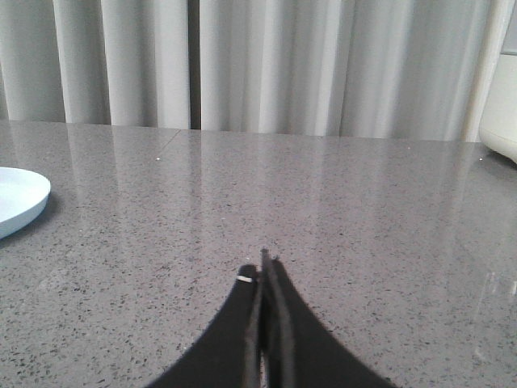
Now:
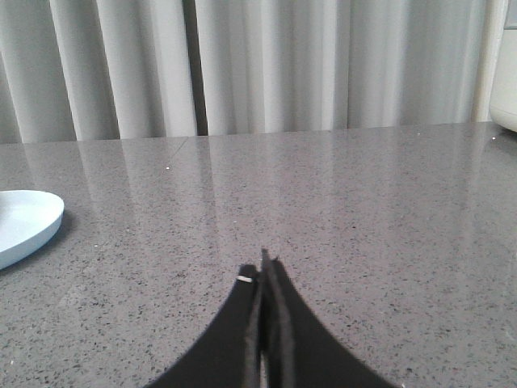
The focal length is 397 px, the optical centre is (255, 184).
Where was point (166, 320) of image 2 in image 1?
[149, 311]
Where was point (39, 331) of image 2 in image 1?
[17, 313]
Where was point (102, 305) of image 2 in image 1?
[84, 291]
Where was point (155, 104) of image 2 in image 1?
[150, 93]
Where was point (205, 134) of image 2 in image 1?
[198, 128]
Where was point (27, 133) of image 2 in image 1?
[14, 111]
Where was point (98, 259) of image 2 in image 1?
[82, 244]
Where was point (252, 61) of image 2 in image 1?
[252, 60]
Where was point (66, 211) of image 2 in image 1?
[52, 193]
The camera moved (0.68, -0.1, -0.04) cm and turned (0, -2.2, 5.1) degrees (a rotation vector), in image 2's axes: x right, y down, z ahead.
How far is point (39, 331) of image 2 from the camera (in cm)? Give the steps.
Match in image 1: (17, 313)
Lens distortion: small
Corrected for the turn = (17, 313) rotated by (0, 2.2, -5.1) degrees = (49, 330)
Disparity in x = 49 − 39 = 10 px
Pixels from centre = 49 − 255 = -206 px
Depth = (focal length × move right − pixels from centre × move ahead) ÷ disparity = (397 × 0.68 − (-206) × (-0.04)) ÷ 10 = (269.96 − 8.24) ÷ 10 = 261.72 ÷ 10 = 26.2 cm
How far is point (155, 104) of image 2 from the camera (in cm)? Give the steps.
Match in image 1: (150, 93)
Lens distortion: small
Corrected for the turn = (150, 93) rotated by (0, 2.2, -5.1) degrees = (159, 103)
Disparity in x = 159 − 155 = 4 px, too small to triangulate
Estimated depth ≈ 79.6 cm
